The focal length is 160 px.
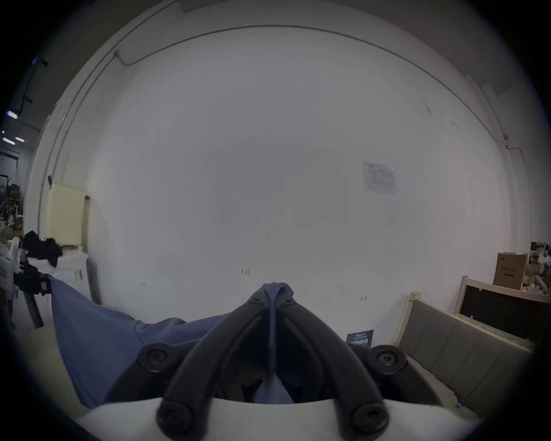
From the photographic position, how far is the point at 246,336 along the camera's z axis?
0.063 metres

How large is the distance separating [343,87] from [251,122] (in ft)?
2.269

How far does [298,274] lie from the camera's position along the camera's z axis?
718 mm

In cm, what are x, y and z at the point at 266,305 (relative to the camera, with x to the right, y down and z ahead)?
(-0.5, 4.8, 8.6)

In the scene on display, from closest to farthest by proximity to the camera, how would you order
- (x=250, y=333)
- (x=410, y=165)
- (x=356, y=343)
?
(x=250, y=333) → (x=356, y=343) → (x=410, y=165)

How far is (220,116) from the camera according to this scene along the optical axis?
781mm

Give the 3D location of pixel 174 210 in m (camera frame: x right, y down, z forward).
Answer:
(-0.528, -0.057, 0.749)

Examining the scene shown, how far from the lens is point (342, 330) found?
0.691m

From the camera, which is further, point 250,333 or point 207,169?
point 207,169

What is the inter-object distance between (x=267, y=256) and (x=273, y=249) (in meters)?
0.041

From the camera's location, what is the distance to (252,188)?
2.458 feet

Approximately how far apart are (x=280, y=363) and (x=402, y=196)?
99.7 cm

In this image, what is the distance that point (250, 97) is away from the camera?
2.587 ft

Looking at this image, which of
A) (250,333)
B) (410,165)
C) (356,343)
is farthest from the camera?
(410,165)

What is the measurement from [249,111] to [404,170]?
3.163 ft

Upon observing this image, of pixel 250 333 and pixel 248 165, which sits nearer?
pixel 250 333

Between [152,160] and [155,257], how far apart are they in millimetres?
578

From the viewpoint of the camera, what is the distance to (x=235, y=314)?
2.95 inches

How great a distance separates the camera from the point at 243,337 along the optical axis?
6.1cm

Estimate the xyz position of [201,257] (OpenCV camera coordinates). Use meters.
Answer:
(-0.357, 0.178, 0.728)

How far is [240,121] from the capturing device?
776mm

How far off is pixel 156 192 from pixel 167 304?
24.99 inches

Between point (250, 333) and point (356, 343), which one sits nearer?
point (250, 333)
